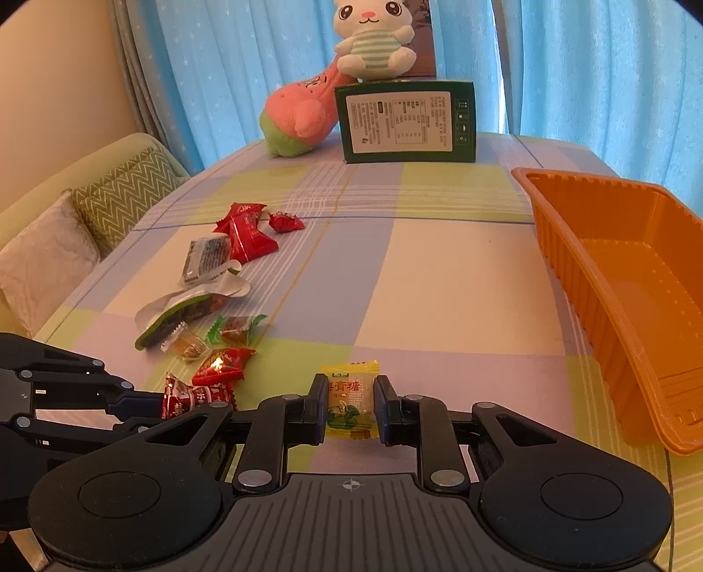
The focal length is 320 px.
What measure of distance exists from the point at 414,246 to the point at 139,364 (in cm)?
26.3

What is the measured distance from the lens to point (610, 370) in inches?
5.86

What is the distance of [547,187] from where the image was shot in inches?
10.00

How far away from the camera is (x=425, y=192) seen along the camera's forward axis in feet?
1.22

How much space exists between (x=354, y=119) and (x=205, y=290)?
33.9cm

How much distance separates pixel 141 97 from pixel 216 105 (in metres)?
0.50

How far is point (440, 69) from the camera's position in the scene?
568 mm

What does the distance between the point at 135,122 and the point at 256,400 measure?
5.575 feet

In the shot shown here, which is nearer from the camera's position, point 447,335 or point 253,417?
point 253,417

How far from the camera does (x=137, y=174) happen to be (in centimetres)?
95.2

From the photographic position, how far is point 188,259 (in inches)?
11.70

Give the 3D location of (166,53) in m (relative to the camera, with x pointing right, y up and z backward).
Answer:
(-0.755, 1.036, -0.902)

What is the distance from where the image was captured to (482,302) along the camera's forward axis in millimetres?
232

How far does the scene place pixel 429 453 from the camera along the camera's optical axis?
6.5 cm

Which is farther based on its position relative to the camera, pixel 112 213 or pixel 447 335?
pixel 112 213

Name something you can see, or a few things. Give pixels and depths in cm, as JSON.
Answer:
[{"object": "green box", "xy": [406, 120], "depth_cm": 41.6}, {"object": "orange tray", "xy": [615, 273], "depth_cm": 23.0}, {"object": "yellow candy", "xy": [351, 403], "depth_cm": 13.1}, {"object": "bunny plush", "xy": [374, 39], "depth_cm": 36.6}]

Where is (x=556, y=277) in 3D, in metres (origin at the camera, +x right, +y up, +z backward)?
(0.175, 0.023, -0.239)

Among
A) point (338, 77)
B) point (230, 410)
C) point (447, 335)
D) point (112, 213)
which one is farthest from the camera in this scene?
point (112, 213)
